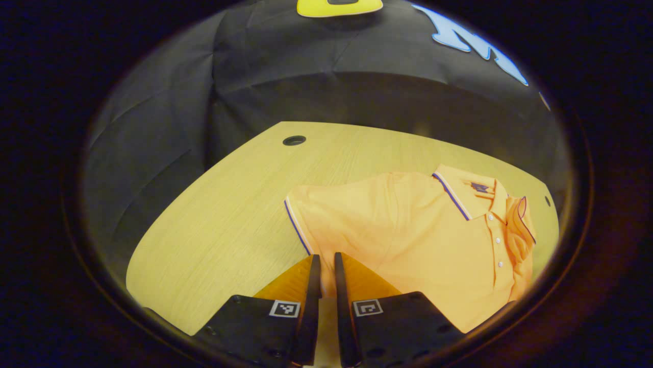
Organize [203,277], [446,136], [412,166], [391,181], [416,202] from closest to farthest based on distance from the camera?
[203,277] < [416,202] < [391,181] < [412,166] < [446,136]

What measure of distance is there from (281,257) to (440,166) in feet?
1.019

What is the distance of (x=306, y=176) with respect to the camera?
0.841ft

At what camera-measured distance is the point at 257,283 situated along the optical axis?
121 mm

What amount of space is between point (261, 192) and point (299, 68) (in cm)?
44.5

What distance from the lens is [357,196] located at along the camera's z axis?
0.214 metres

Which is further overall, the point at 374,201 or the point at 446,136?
the point at 446,136

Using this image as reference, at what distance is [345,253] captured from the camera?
139 millimetres

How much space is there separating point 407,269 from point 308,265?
0.101 metres

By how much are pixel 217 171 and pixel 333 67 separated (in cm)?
42.7

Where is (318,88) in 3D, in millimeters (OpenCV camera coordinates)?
(-22, -330, 401)

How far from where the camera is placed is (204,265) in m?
0.130

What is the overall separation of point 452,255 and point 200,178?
0.465m

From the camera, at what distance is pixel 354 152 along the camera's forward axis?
0.314 m

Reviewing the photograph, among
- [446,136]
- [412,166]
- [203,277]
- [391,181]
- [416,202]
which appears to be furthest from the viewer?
[446,136]

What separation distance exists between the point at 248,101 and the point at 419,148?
62.0 cm

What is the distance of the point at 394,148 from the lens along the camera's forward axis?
0.324 metres

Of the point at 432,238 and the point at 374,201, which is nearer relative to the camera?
the point at 432,238

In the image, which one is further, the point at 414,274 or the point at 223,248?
the point at 223,248

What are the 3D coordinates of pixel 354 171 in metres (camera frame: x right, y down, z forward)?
(0.046, -0.028, 0.260)

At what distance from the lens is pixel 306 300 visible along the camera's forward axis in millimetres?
70

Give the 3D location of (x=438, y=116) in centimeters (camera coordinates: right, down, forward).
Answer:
(30.4, -21.5, 32.3)

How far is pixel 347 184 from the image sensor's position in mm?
232
